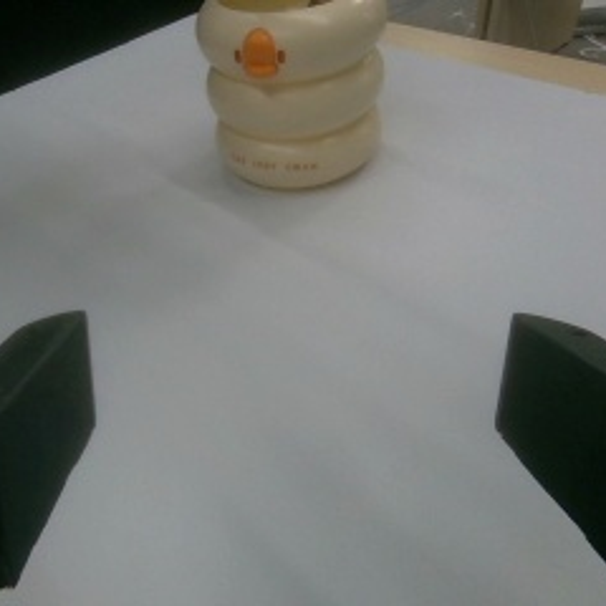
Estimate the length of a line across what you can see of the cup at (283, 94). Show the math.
Real size ~ 9.3 cm
Edge pixels: (208, 94), (377, 94)
Size in pixels = 377 - 208 = 169 px
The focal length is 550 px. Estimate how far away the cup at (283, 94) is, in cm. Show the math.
Depth = focal length * real size / size in pixels = 550 * 9.3 / 169 = 30.3 cm
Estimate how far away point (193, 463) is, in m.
0.208
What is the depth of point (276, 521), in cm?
18.8
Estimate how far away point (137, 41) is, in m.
0.540
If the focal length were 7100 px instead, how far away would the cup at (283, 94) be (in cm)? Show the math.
Depth = focal length * real size / size in pixels = 7100 * 9.3 / 169 = 390.7 cm
